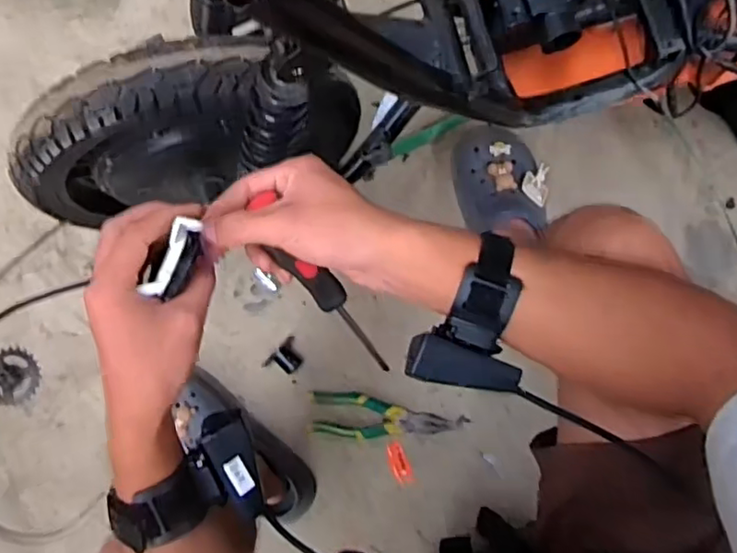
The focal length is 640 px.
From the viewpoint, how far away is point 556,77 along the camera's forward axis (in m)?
0.707

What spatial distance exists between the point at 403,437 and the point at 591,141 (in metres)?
0.498

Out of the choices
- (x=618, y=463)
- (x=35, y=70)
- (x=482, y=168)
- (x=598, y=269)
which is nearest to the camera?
(x=598, y=269)

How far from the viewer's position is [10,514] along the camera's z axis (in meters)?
0.932

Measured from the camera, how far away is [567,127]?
3.030ft

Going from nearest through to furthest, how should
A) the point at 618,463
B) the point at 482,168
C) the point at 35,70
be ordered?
1. the point at 618,463
2. the point at 482,168
3. the point at 35,70

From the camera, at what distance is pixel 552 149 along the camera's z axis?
3.040 feet

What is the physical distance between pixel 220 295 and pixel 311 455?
0.862ft

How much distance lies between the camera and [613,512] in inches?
19.20

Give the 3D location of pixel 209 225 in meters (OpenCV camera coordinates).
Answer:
(-0.103, -0.033, 0.410)

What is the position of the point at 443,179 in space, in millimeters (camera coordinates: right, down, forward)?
(109, -142, 940)

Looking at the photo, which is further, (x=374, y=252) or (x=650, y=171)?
(x=650, y=171)

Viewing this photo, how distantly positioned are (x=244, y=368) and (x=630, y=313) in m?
0.635

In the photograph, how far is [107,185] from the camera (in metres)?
0.713

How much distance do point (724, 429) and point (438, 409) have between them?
572 millimetres

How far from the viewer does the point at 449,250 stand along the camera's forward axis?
399 mm

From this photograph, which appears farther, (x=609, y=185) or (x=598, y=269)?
(x=609, y=185)

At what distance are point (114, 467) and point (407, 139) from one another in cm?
66.2

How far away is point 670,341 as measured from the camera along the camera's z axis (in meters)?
0.374

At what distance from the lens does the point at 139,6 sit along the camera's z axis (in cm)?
100.0

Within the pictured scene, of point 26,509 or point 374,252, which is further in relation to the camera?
point 26,509

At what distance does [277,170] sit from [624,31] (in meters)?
0.442

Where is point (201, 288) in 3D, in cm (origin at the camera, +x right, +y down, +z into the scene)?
(-10.8, 0.8, 40.9)
